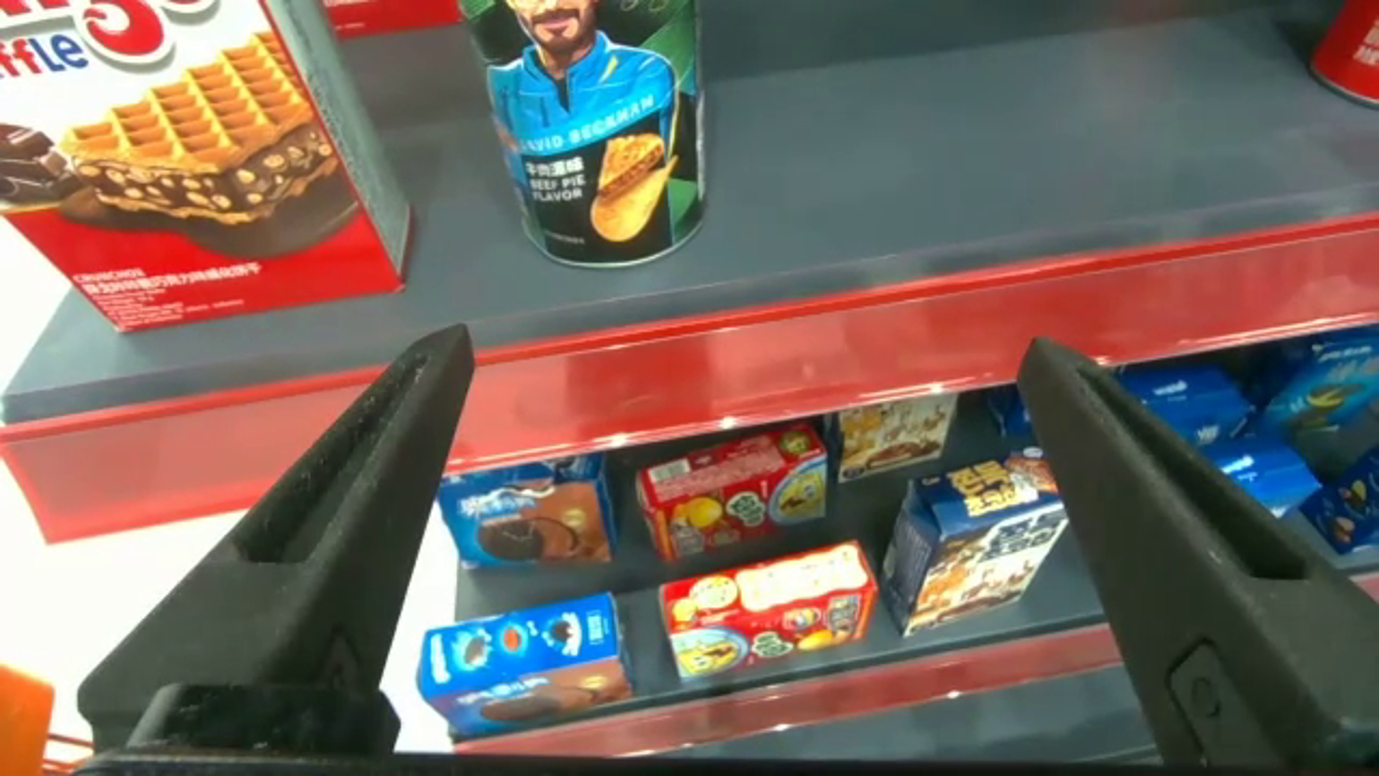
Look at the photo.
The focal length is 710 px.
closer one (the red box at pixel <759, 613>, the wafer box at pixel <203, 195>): wafer box
